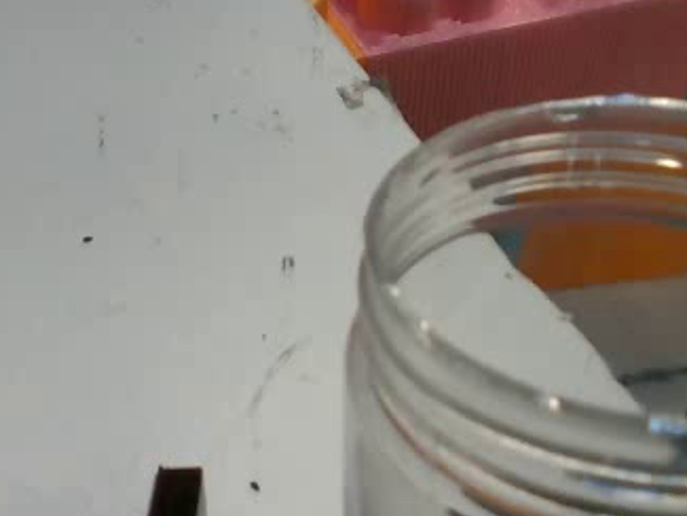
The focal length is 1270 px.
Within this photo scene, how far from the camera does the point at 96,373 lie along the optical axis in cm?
37.2

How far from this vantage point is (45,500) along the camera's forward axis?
1.102 feet

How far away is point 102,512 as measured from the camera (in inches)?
13.12

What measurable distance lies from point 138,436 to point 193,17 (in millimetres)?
230

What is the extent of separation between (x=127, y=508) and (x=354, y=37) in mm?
694

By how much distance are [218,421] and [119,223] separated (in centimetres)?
9.8

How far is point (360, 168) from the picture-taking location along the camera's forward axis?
17.71 inches

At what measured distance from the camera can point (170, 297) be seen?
397 millimetres

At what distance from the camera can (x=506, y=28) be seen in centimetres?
99.2

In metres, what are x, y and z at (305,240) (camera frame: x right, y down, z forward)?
(-0.012, -0.006, 0.419)

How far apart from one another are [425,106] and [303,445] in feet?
2.258

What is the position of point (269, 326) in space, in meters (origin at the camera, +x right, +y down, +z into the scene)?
(-0.022, 0.021, 0.387)

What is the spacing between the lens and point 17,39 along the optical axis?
1.686 feet

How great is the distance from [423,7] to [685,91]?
27.1cm

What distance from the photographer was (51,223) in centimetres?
42.5

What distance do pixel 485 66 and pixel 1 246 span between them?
2.136 feet

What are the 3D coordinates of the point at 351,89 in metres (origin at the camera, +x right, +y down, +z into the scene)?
(0.003, -0.064, 0.488)

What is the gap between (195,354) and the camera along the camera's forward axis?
1.241 ft
